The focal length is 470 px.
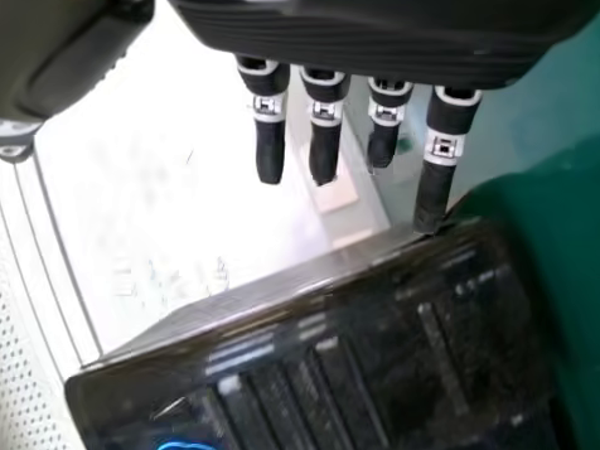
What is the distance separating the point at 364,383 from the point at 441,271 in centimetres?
6.9

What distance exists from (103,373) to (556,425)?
265mm

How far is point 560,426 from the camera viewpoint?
0.253m

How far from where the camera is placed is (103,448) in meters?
0.222

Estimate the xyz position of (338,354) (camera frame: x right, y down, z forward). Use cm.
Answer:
(1.8, 6.5, 22.9)

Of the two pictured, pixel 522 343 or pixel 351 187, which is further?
pixel 351 187

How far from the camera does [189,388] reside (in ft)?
0.746

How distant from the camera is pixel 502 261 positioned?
23.2 centimetres

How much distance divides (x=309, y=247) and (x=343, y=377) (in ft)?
1.574

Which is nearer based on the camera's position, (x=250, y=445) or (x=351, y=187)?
(x=250, y=445)

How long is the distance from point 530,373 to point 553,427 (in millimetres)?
65

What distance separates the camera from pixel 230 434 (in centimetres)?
22.5

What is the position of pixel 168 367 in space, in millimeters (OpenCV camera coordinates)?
(-67, 72, 231)

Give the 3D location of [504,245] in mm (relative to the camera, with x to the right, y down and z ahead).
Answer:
(108, 12, 234)

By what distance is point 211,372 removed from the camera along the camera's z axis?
0.749 feet

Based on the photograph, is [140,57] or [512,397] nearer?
[512,397]

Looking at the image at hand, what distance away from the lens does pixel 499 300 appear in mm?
230

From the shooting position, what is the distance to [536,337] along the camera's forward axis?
22.8cm

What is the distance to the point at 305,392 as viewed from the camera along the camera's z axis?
0.227 metres

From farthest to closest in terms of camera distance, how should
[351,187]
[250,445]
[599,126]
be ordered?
[351,187] > [250,445] > [599,126]

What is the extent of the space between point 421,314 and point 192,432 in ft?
0.427

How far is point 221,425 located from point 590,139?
212 millimetres

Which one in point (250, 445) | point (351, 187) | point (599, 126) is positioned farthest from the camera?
point (351, 187)
